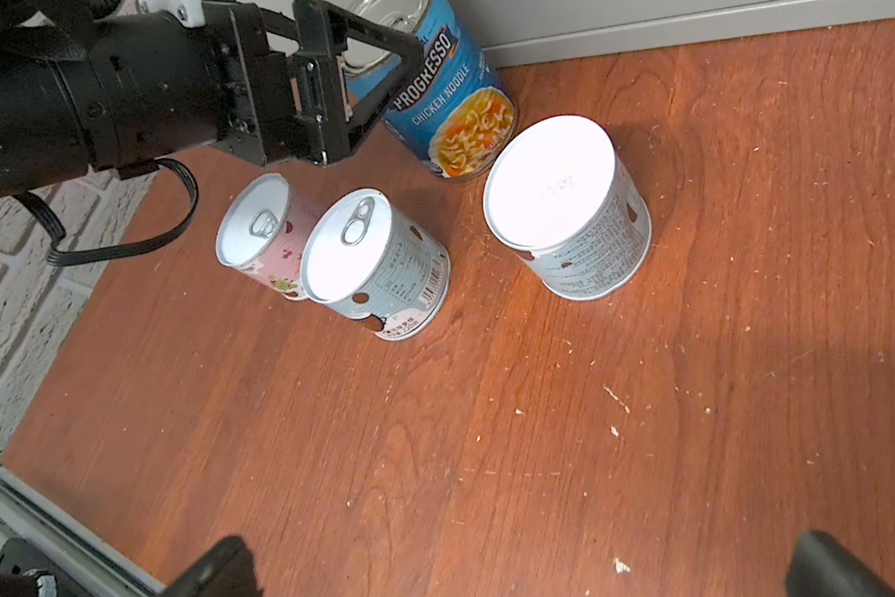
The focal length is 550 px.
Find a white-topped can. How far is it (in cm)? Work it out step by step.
Position in the image: (565, 208)
Edge pixels: (509, 143), (637, 270)
Apparent size = √((637 - 509)² + (270 - 143)²) = 180 px
Physical size ≈ 9.6 cm
Depth = focal length × physical size / apparent size = 550 × 9.6 / 180 = 29.3 cm
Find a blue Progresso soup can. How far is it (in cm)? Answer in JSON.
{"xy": [451, 117], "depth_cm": 35.9}
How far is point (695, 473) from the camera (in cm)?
24.8
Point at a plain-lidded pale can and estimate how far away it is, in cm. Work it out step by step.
Position in the image: (268, 221)
Edge pixels: (253, 278), (298, 194)
Apparent size = √((298 - 253)² + (278 - 194)²) = 95 px
Physical size ≈ 6.6 cm
Depth = focal length × physical size / apparent size = 550 × 6.6 / 95 = 38.2 cm
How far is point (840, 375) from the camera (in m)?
0.24
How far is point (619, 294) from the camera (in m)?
0.30
